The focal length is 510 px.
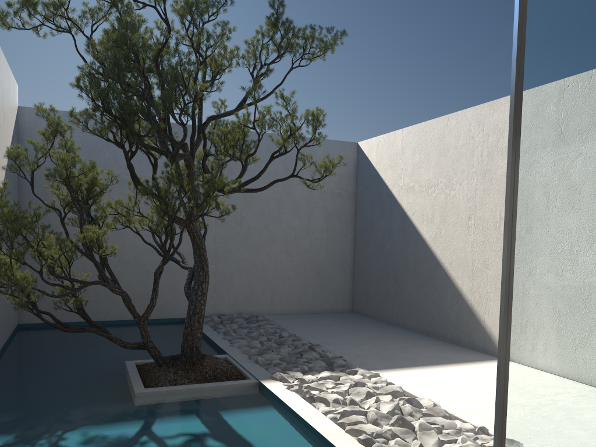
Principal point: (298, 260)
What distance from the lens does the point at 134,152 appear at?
3.72 meters

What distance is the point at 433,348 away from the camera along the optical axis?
19.0ft

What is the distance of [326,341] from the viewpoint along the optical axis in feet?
19.8

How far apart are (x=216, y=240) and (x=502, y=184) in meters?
3.97

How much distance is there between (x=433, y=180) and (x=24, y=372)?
500 centimetres

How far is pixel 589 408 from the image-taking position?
7.36 feet

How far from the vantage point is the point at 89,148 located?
6798mm

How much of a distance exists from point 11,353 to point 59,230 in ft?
6.51

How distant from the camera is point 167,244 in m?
7.26

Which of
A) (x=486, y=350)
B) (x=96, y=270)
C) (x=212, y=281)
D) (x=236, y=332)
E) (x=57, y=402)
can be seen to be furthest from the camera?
(x=212, y=281)

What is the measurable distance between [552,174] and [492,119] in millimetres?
3863

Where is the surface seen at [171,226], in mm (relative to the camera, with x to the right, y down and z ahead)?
(-969, -261, 3940)

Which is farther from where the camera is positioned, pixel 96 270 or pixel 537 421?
pixel 96 270

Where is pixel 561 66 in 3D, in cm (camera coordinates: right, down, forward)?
(106, -78, 206)

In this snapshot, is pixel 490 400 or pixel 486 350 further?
pixel 486 350

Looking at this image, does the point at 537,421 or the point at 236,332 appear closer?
the point at 537,421

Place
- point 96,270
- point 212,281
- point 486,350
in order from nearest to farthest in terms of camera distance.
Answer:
1. point 486,350
2. point 96,270
3. point 212,281

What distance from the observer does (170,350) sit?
18.3 feet

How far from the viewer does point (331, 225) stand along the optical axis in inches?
324

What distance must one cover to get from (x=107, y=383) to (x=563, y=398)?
3.49 meters

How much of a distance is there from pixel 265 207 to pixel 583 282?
19.4ft

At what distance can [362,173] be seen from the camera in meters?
8.17

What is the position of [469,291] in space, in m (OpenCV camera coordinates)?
(1.97, 0.35, 5.90)
